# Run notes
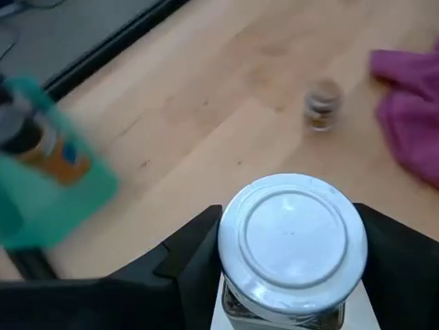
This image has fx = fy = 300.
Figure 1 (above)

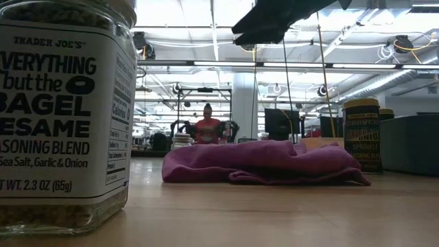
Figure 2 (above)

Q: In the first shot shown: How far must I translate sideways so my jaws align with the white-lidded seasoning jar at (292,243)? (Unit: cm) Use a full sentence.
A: The lateral move that lines the hand up with the white-lidded seasoning jar at (292,243) is 0.1 cm right.
